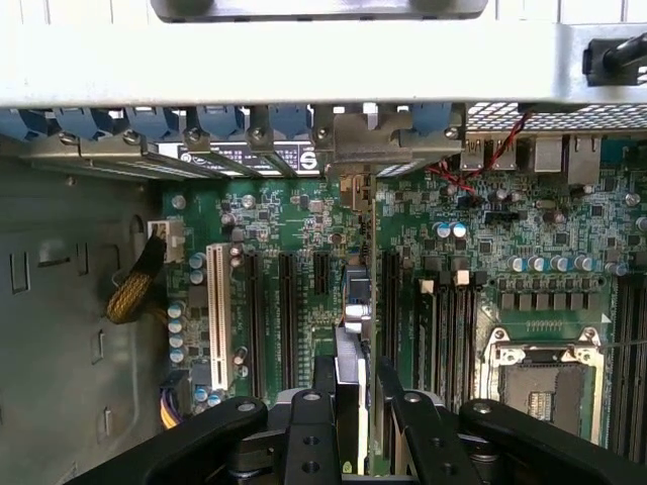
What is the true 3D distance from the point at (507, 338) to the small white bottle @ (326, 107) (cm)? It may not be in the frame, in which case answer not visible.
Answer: not visible
Which is farther out, the point at (43, 360) or the motherboard @ (485, 253)? It may not be in the frame, in which case answer not visible.
Answer: The motherboard @ (485, 253)
